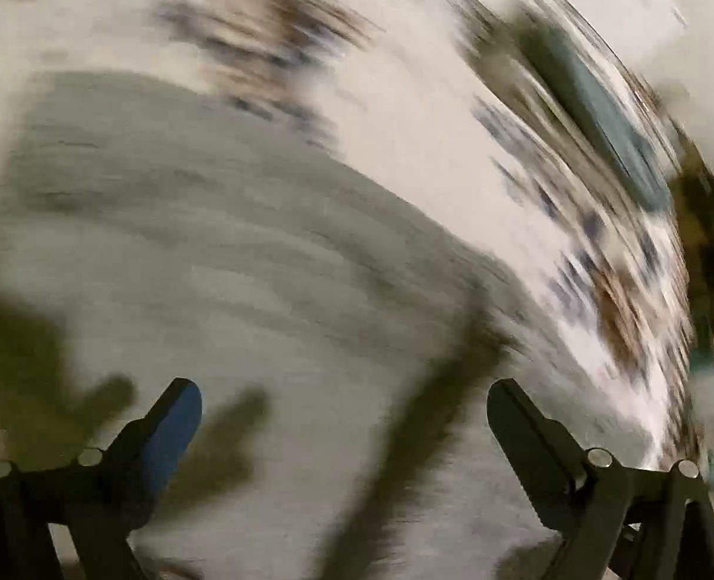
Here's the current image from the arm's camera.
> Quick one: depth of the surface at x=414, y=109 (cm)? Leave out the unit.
27.3
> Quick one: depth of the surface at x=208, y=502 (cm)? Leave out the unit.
15.8
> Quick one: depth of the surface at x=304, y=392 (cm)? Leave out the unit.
19.8
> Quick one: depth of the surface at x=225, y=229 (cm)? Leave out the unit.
19.5
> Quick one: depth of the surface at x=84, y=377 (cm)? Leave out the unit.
14.4
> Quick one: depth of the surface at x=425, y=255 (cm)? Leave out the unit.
24.3
